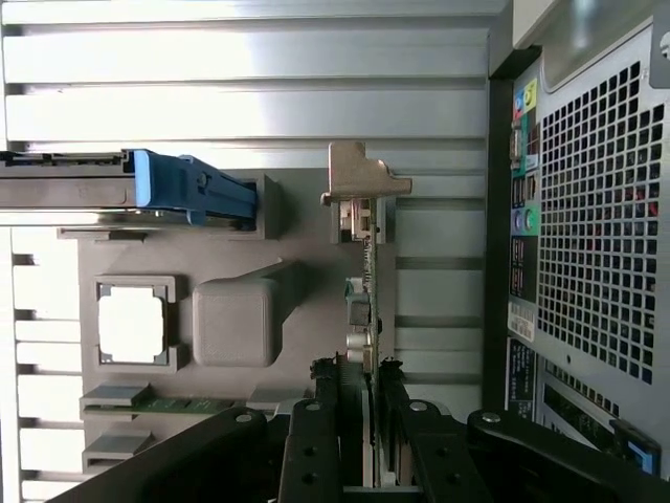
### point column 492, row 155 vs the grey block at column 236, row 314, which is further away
Point column 492, row 155

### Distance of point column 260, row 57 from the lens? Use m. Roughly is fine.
0.28 meters

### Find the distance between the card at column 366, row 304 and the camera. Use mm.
145 millimeters

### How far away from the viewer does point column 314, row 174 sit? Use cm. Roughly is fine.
28 centimeters

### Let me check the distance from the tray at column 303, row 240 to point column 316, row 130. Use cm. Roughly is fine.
7 centimeters

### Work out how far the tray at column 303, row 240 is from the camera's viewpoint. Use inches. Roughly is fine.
11 inches

